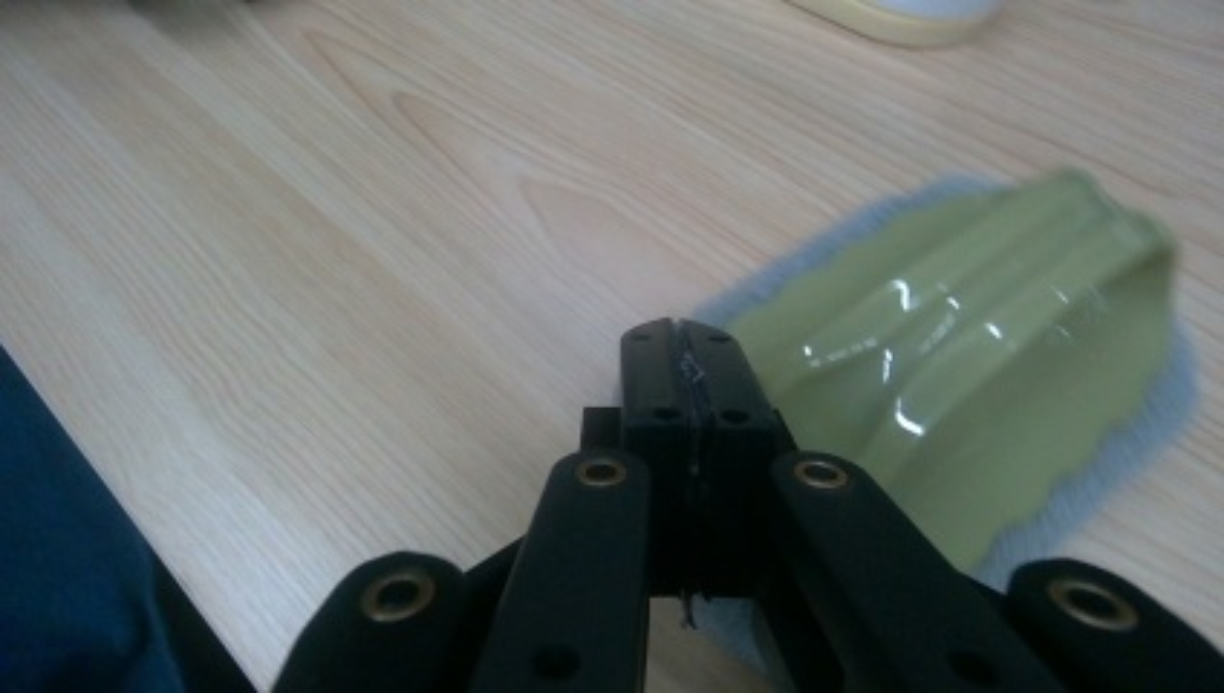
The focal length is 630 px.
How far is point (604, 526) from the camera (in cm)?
6.4
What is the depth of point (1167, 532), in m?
0.14
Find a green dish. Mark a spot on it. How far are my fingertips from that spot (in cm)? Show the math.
Where the fingertips would meet: at (660, 382), depth ≈ 11.2 cm
Green dish: at (980, 376), depth ≈ 13.5 cm
Forward = object depth - fingertip depth = 13.5 - 11.2 = 2.3 cm
Right of the fingertips ≈ 7.1 cm
Down from the fingertips ≈ 0.0 cm
Distance = sqrt(forward^2 + right^2 + down^2) = sqrt(2.3^2 + 7.1^2 + 0.0^2) = 7.5 cm
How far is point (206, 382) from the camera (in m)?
0.15
